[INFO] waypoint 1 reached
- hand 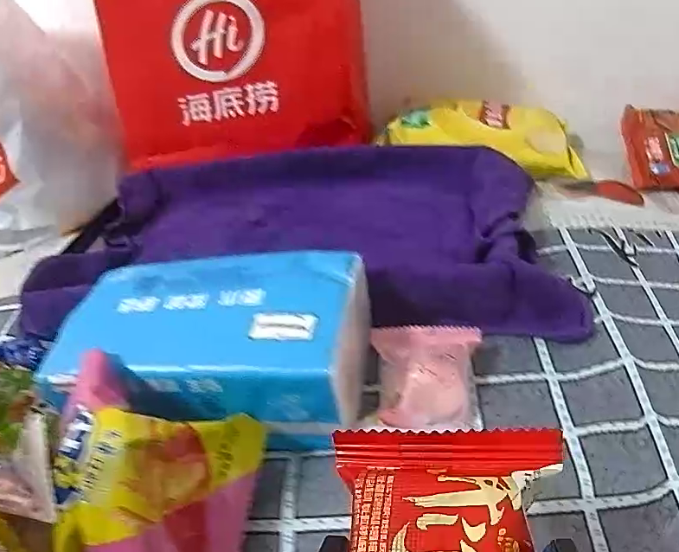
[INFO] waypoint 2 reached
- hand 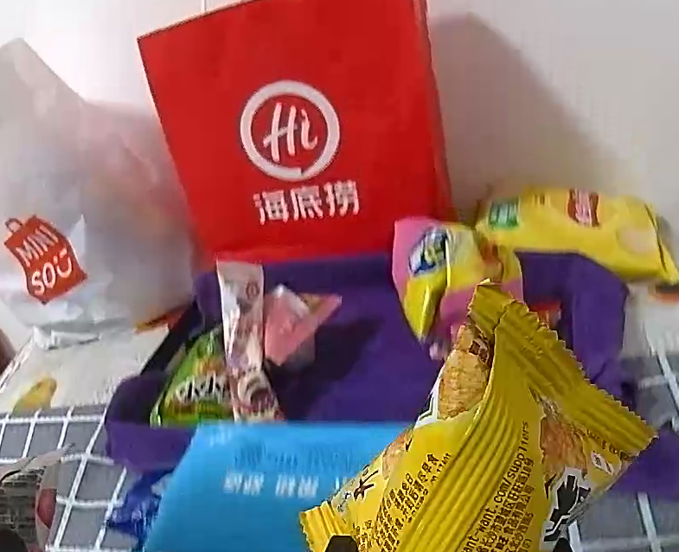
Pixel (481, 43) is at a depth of 18.2in.
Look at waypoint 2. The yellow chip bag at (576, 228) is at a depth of 16.7in.
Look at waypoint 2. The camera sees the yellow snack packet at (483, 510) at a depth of 3.1in.
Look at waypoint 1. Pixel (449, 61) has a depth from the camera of 20.6in.
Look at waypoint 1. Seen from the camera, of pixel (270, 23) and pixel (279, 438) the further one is pixel (270, 23).
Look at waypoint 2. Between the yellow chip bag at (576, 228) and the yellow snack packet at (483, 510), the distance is 15.6in.
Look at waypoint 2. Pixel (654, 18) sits 15.8in from the camera.
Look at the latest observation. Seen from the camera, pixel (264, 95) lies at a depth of 16.1in.
